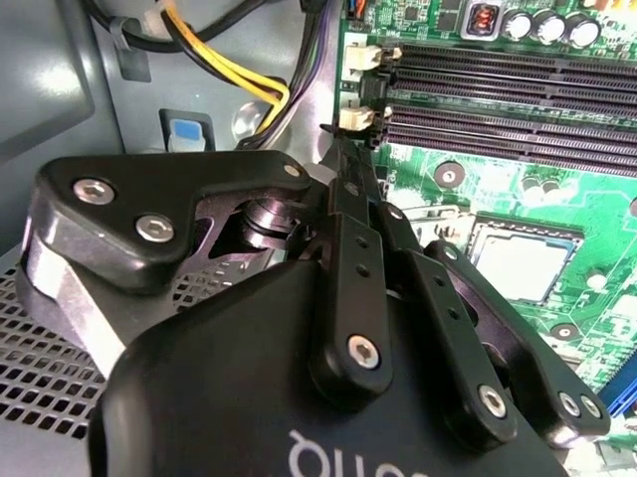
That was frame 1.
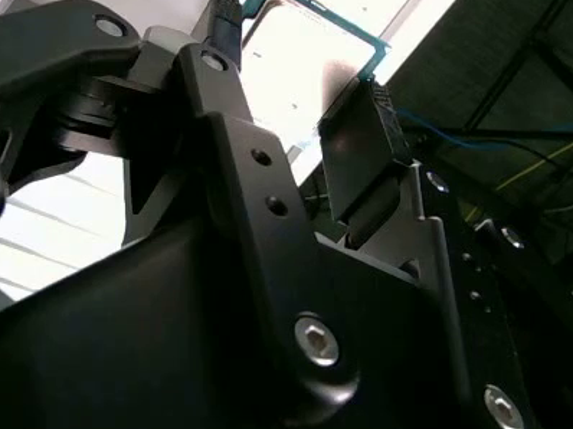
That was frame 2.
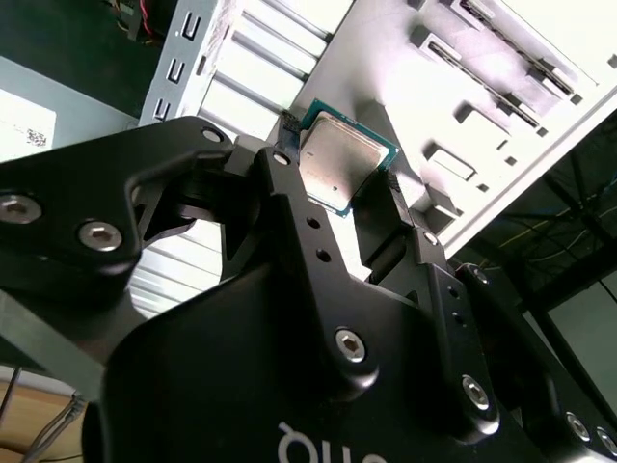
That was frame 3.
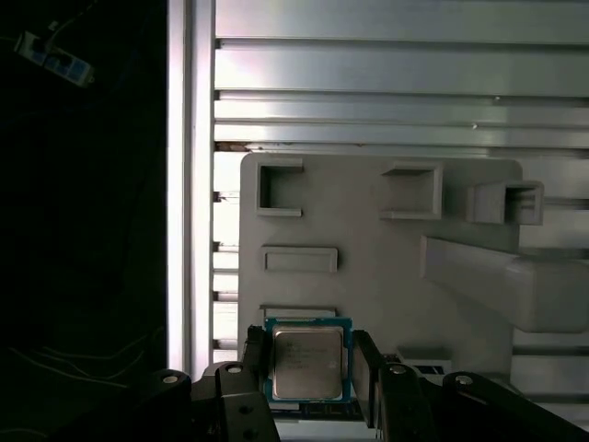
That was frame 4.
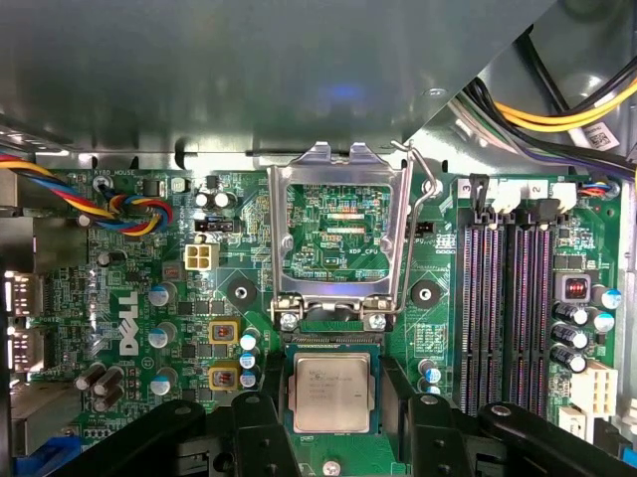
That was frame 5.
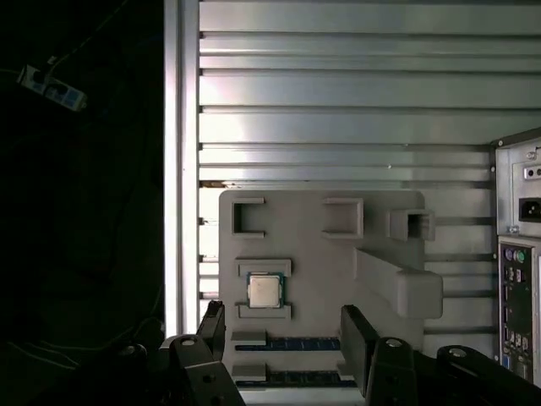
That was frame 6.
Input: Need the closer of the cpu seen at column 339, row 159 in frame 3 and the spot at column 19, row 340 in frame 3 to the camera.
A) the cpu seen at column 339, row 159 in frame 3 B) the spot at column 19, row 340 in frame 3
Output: B) the spot at column 19, row 340 in frame 3
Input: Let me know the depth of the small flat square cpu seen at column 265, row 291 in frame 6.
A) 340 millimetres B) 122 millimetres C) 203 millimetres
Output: A) 340 millimetres
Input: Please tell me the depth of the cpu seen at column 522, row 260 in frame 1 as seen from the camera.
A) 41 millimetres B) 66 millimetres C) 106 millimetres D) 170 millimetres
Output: D) 170 millimetres
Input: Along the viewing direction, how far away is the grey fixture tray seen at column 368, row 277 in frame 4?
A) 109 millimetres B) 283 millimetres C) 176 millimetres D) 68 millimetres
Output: B) 283 millimetres
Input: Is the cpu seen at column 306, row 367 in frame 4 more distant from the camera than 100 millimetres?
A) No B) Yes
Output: B) Yes
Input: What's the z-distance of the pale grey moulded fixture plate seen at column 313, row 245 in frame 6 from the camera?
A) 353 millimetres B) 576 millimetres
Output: A) 353 millimetres
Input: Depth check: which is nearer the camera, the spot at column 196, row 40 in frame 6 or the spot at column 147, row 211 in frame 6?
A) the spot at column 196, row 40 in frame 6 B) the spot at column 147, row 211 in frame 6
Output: A) the spot at column 196, row 40 in frame 6
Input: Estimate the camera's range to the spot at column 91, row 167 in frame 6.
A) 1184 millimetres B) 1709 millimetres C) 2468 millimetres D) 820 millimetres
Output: A) 1184 millimetres
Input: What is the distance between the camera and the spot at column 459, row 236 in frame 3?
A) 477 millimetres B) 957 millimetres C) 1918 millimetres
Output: A) 477 millimetres
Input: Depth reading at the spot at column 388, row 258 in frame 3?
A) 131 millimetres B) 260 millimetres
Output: A) 131 millimetres
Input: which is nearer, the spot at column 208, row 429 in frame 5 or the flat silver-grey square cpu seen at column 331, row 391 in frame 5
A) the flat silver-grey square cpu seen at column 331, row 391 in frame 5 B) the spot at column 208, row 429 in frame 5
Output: B) the spot at column 208, row 429 in frame 5
